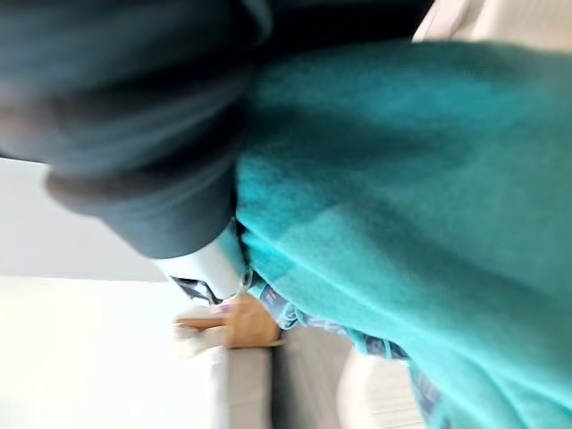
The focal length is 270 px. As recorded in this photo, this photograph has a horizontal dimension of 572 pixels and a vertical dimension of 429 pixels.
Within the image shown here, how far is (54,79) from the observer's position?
94 mm

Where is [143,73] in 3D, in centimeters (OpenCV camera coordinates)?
(-4.9, -5.5, 9.8)

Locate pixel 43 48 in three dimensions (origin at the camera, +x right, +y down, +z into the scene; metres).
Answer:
(-0.075, -0.056, 0.084)

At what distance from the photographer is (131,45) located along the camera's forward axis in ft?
0.297

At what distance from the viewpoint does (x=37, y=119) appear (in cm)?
10.5

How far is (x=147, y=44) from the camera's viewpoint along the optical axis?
3.63 inches

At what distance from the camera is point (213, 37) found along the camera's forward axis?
0.106 m

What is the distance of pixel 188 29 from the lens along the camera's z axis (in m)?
0.097

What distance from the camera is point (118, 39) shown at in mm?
89

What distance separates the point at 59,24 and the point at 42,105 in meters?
0.036

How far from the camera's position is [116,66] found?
93 mm

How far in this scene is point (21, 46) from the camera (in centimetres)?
8.3

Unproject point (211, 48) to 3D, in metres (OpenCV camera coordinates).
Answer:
(-0.027, -0.070, 0.108)
